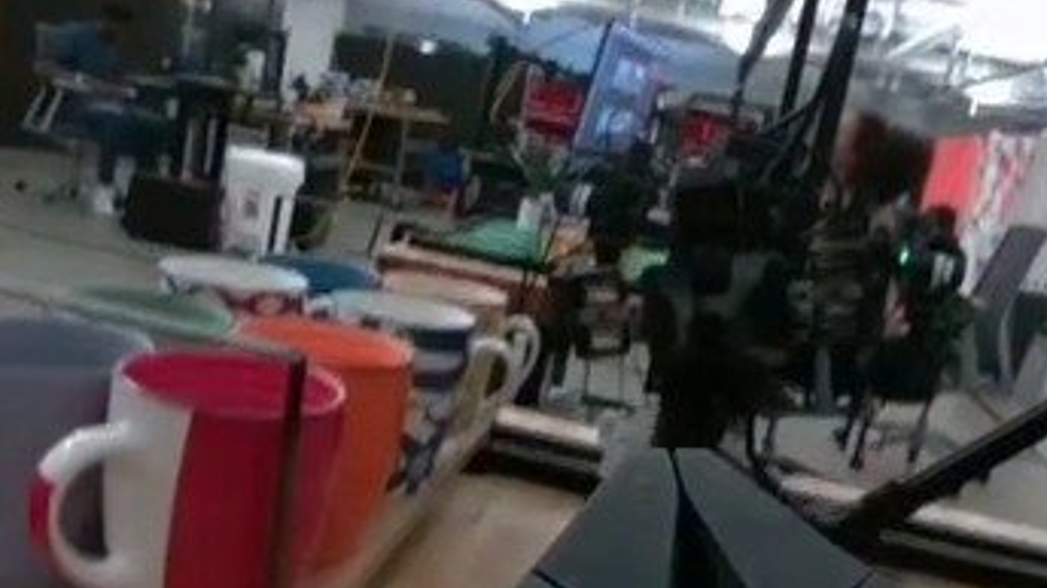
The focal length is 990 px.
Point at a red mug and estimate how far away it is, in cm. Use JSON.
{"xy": [181, 449], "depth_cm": 35.3}
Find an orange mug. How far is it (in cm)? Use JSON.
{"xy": [372, 361], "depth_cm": 47.4}
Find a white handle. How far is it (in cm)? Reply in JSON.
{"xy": [101, 574], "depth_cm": 36.5}
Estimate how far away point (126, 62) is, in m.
4.78
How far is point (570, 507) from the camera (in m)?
0.74
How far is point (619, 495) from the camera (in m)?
0.09
